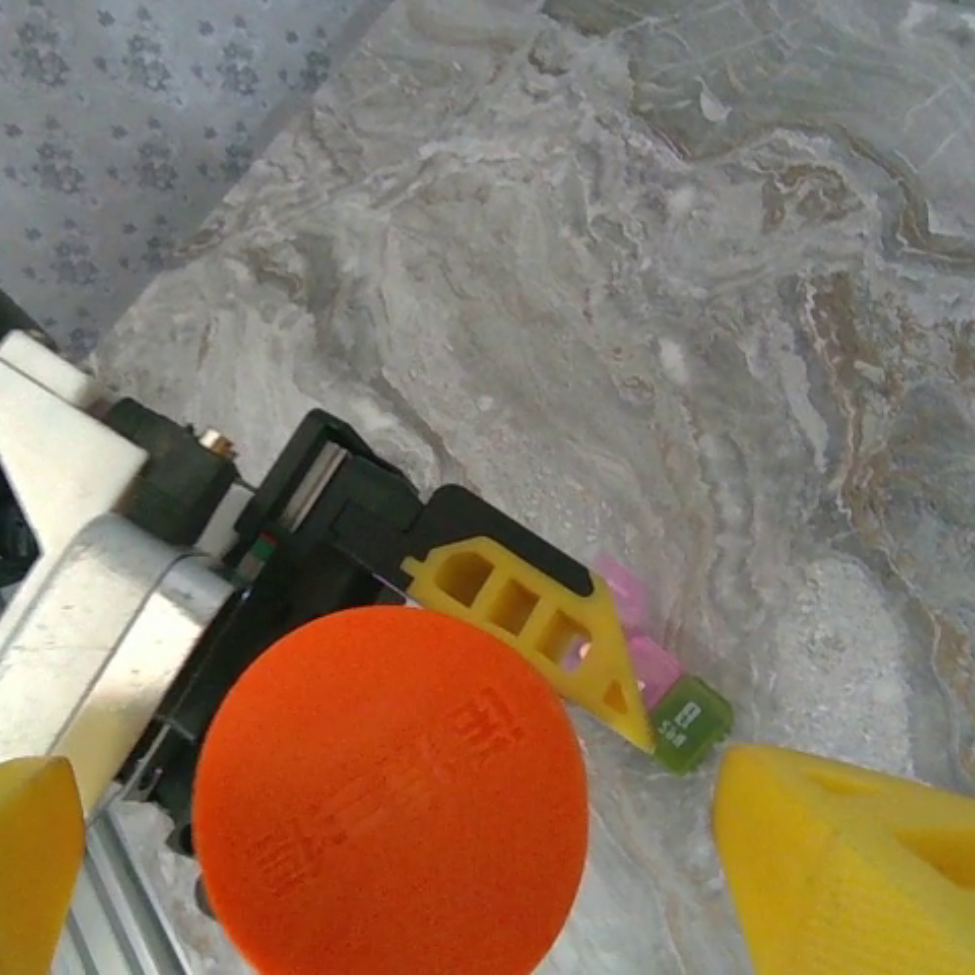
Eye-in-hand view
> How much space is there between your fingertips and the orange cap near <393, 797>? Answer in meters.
0.003
